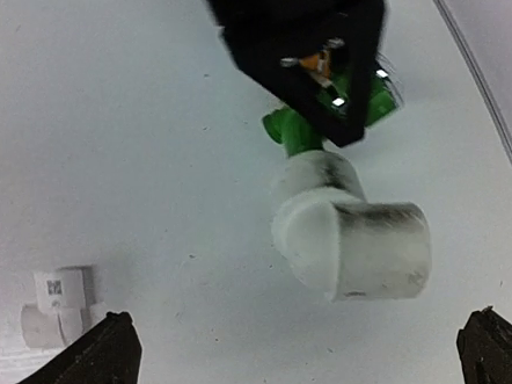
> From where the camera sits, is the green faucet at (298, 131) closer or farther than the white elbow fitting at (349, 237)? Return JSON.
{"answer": "farther"}
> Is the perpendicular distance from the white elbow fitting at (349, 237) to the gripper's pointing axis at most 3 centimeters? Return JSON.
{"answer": true}
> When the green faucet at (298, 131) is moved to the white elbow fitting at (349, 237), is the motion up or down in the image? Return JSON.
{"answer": "down"}
